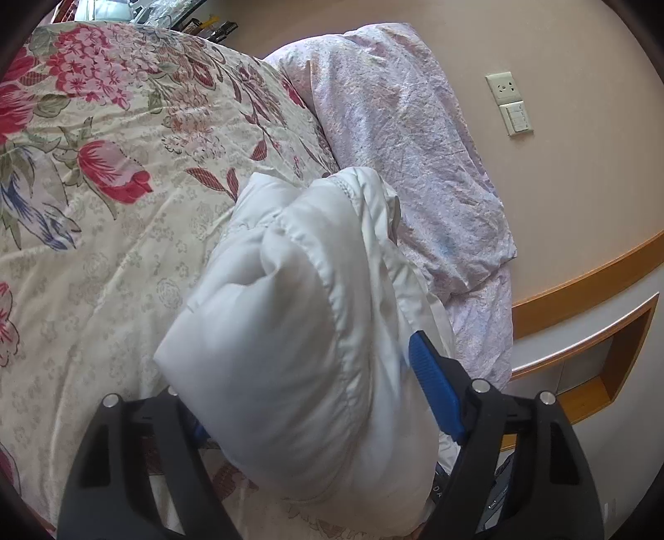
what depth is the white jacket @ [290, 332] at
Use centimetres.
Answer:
7.6 centimetres
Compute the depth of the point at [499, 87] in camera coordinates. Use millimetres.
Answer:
409 millimetres
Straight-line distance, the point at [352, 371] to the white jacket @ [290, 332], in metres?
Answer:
0.032 metres
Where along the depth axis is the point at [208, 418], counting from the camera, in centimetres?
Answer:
6.2 centimetres
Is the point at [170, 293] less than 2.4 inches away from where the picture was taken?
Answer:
No
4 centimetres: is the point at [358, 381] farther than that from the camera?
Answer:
Yes
